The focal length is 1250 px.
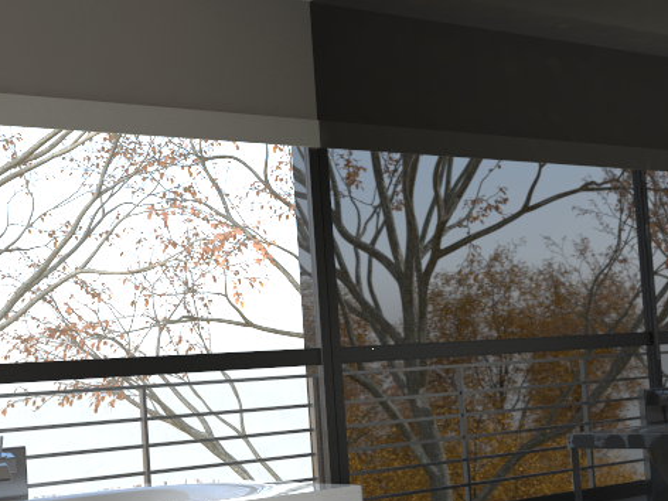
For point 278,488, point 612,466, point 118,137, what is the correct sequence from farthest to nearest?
1. point 118,137
2. point 612,466
3. point 278,488

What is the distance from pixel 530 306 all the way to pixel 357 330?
4.44ft

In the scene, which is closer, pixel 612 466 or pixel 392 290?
pixel 612 466

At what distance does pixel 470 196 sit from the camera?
232 inches

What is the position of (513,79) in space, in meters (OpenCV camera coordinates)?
(0.81, -0.77, 5.65)

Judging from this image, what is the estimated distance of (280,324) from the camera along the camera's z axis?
892 centimetres

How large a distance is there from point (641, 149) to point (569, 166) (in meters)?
0.41

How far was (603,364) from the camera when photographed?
203 inches

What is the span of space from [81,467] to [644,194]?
408 cm

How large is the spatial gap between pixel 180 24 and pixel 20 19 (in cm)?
84

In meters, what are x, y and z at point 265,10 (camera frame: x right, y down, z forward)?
(-0.36, -1.29, 6.88)

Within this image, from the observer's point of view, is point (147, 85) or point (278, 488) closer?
point (278, 488)

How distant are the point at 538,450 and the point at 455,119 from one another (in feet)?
5.33

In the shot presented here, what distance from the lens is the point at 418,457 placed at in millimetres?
6210

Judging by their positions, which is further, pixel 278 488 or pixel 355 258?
pixel 355 258

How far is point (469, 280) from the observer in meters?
5.89

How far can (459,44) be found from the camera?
19.6 ft

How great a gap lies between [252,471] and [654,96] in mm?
4456

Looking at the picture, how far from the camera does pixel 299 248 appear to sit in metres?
11.2

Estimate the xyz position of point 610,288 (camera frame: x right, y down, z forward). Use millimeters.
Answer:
(1147, 154, 5133)

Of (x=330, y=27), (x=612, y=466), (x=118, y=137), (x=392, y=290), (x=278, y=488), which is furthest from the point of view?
(x=118, y=137)

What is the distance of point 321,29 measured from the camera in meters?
6.95

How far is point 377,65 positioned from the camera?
6.52m
